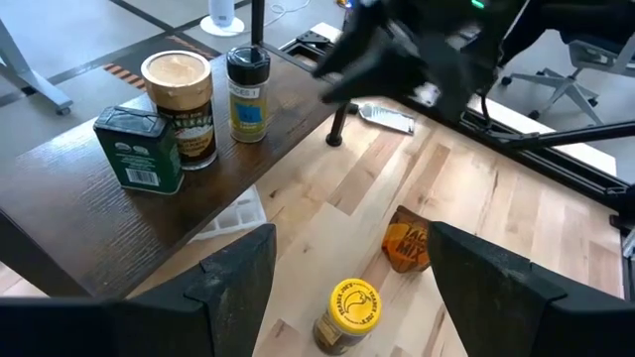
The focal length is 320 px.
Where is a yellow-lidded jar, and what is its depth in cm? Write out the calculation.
Location: (349, 318)
Edge pixels: (329, 307), (369, 331)
Size in pixels = sqrt((369 - 329)^2 + (331 - 307)^2) = 47 px
Physical size: about 4.1 cm
Distance = focal length * physical size / size in pixels = 320 * 4.1 / 47 = 27.9 cm
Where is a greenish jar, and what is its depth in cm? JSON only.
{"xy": [248, 59], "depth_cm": 32.3}
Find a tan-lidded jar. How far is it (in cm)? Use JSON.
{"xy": [175, 69], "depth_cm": 28.7}
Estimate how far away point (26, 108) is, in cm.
154.6
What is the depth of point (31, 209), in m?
0.30
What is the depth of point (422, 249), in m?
0.41
